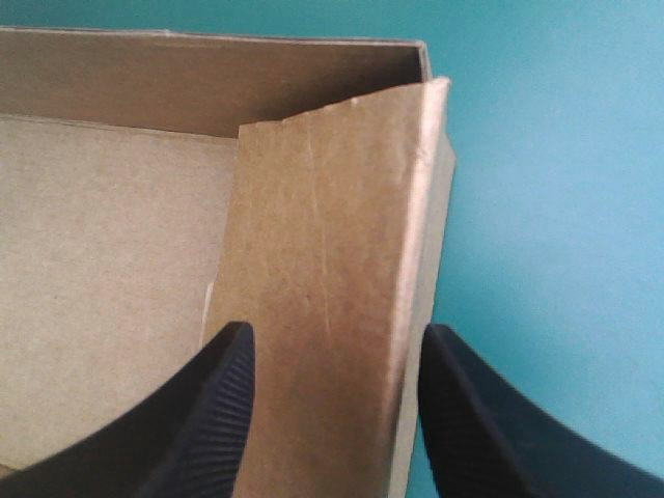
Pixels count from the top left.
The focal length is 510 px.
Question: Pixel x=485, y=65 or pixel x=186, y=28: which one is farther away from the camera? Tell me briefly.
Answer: Seen from the camera, of pixel x=485, y=65 and pixel x=186, y=28 the further one is pixel x=186, y=28.

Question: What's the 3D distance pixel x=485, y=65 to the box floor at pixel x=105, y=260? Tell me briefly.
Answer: From pixel x=485, y=65 to the box floor at pixel x=105, y=260 it is 193mm.

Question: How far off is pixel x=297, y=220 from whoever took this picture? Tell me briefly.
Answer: The depth of pixel x=297, y=220 is 150mm.

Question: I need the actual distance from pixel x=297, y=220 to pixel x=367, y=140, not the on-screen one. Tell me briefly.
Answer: The segment joining pixel x=297, y=220 and pixel x=367, y=140 has a length of 37mm.

